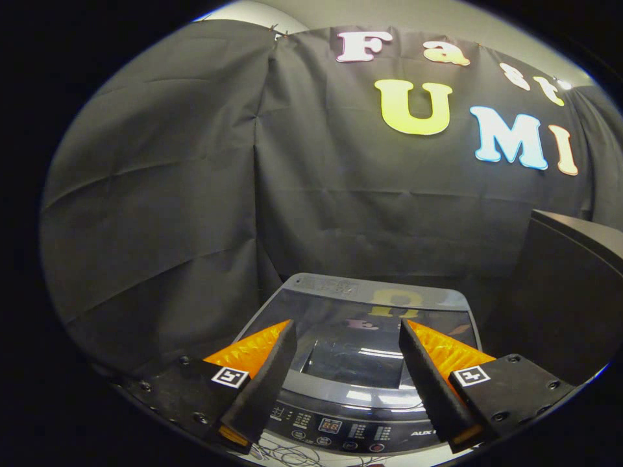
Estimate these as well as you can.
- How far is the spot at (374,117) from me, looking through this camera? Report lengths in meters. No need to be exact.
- 0.67 m
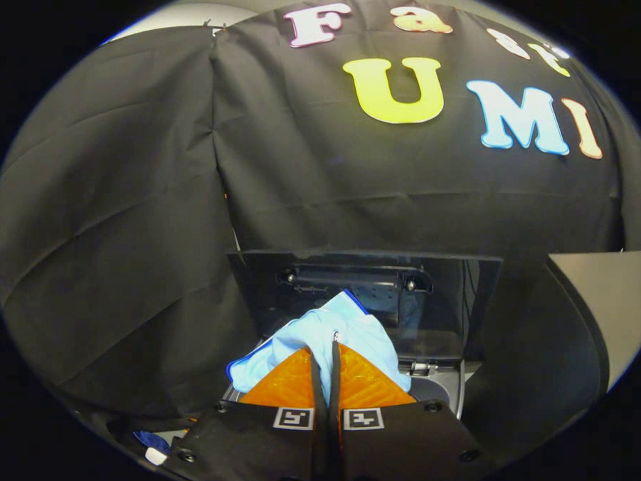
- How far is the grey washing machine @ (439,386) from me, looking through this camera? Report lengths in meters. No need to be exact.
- 0.23 m
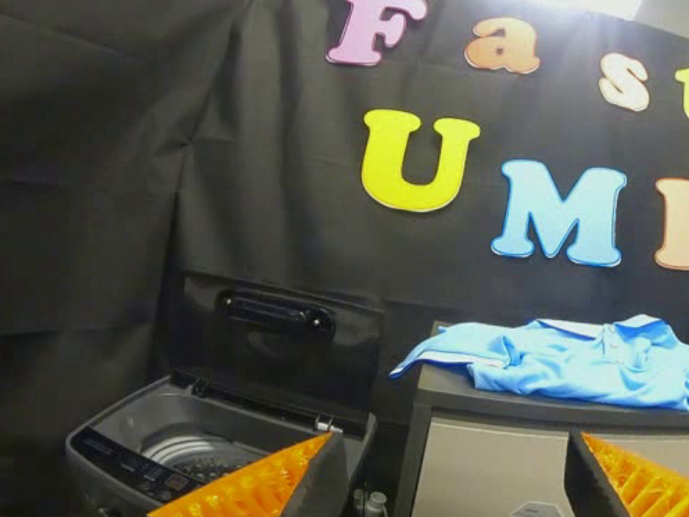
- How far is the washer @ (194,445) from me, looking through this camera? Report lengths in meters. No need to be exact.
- 0.67 m
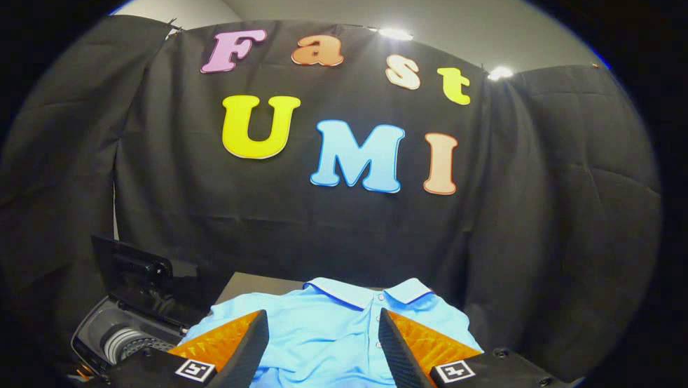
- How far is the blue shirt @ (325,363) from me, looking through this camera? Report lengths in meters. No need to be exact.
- 0.14 m
